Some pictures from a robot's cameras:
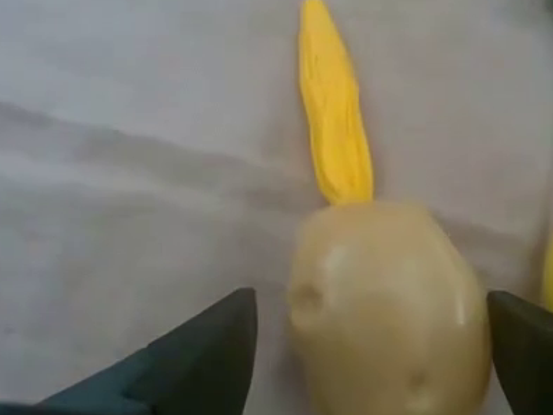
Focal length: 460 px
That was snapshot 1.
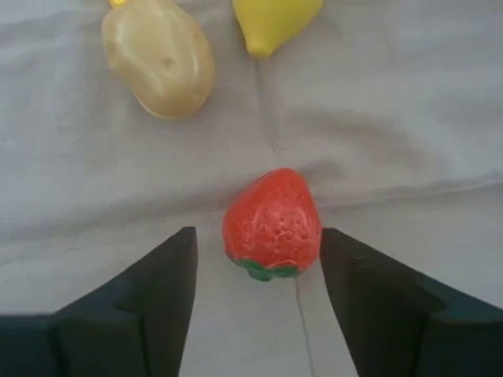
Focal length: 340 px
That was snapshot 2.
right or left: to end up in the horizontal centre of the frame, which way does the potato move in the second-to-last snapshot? left
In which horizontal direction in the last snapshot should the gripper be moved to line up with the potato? left
